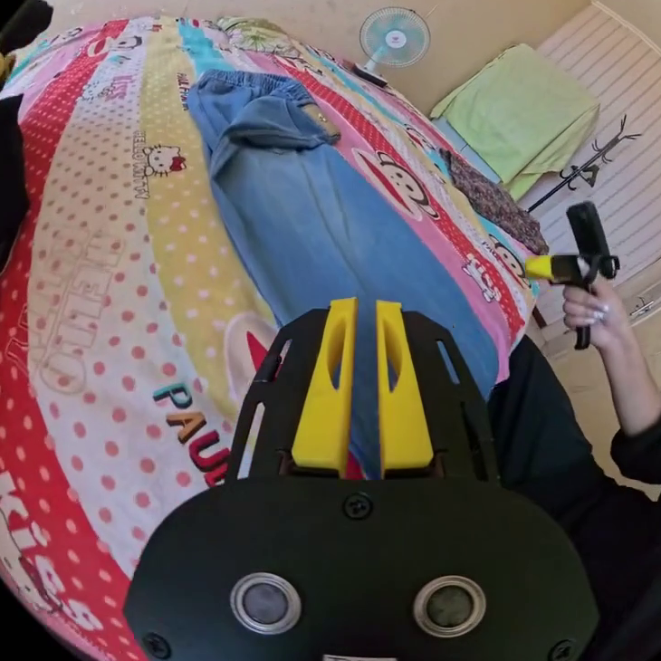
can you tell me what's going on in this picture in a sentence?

a gripper with yellow fingers is over a bed with a colorful cartoon-print cover and a pair of blue jeans laid on it, while someone's hand on the right holds another black and yellow device.

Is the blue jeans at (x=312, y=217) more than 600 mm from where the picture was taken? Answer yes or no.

no

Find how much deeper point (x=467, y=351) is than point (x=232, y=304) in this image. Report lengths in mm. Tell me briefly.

Roughly 81 mm.

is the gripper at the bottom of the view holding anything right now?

no, its yellow fingers are open with nothing gripped between them.

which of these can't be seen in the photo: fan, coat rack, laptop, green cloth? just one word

laptop

